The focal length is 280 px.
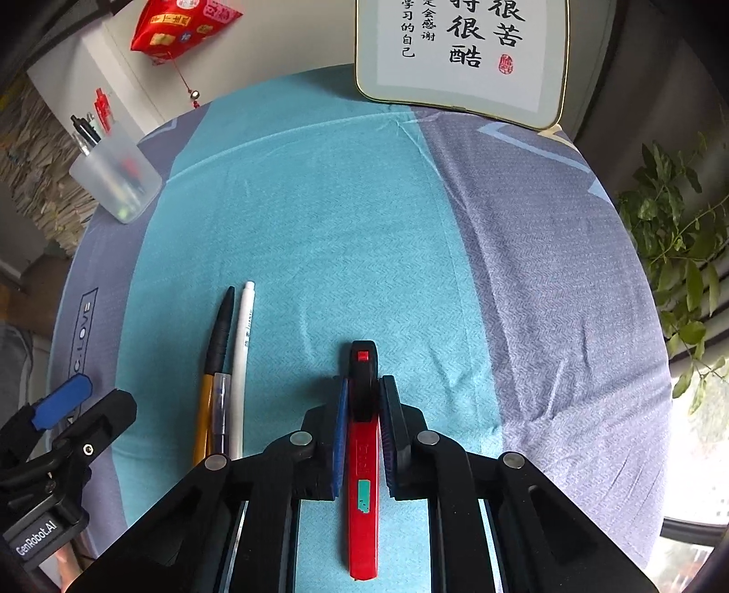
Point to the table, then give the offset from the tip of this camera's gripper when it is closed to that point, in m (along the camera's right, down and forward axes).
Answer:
(319, 219), offset (-0.028, -0.094, 0.039)

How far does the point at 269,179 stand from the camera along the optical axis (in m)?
0.19

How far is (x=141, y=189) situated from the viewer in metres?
0.20

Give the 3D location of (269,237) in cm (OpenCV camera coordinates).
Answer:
(-6.0, -4.7, 16.9)

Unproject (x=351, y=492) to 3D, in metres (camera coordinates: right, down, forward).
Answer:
(-0.005, 0.081, 0.108)

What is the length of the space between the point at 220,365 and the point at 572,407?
188 mm

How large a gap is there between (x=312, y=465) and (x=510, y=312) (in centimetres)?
12.0

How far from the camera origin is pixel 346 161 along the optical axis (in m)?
0.19

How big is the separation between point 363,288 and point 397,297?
0.02 meters

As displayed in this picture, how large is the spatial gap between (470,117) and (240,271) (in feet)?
0.75

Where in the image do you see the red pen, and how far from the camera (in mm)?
[362,493], 107 mm

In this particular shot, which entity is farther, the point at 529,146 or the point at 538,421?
the point at 529,146

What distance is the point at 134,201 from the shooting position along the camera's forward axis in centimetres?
19.7

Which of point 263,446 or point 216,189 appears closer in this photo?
point 263,446

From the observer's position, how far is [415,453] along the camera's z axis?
0.07m

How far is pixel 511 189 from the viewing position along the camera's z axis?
0.529 ft

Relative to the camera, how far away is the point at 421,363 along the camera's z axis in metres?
0.13

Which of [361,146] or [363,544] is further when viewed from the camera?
[361,146]

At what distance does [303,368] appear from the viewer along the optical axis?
0.14 m
